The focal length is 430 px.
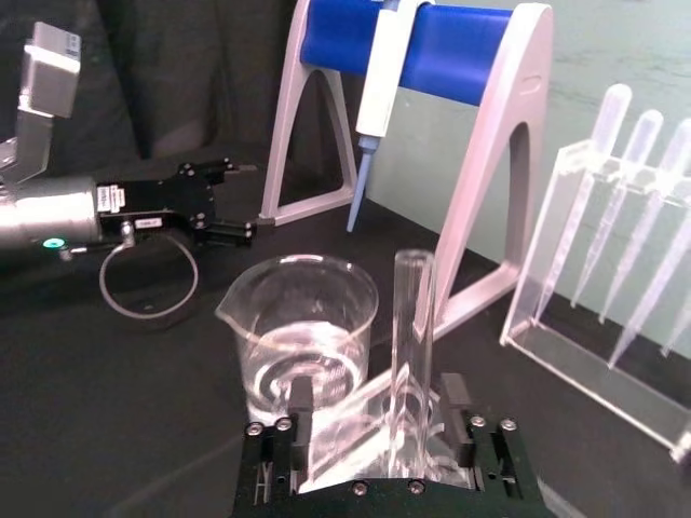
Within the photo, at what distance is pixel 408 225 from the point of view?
607 millimetres

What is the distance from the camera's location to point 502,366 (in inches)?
15.18

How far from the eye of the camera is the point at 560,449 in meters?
0.317

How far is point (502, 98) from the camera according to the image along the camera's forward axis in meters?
0.311

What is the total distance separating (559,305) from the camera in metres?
0.458

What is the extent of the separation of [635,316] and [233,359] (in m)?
0.330

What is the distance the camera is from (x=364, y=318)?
28.8 cm

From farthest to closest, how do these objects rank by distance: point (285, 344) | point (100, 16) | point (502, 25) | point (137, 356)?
1. point (100, 16)
2. point (137, 356)
3. point (502, 25)
4. point (285, 344)

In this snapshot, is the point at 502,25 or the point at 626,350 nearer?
the point at 502,25

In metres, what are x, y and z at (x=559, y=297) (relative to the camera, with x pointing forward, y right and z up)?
(0.471, 0.239, -0.042)

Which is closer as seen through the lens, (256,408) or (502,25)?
(256,408)

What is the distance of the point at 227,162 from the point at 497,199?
0.580 metres

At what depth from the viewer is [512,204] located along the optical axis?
0.421 meters

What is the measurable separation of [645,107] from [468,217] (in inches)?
17.55

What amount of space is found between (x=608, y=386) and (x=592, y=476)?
0.092 m

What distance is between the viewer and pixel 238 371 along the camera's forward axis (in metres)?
0.372

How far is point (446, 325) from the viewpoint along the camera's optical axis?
41.4 cm

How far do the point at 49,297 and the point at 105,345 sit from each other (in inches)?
4.30

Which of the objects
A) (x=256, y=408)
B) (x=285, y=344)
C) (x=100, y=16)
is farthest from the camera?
(x=100, y=16)

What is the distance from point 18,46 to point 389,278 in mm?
607

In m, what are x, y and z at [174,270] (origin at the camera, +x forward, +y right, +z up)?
(0.487, -0.196, -0.012)

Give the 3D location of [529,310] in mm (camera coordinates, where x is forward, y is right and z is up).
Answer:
(400, 174, -48)

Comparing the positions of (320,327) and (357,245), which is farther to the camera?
(357,245)
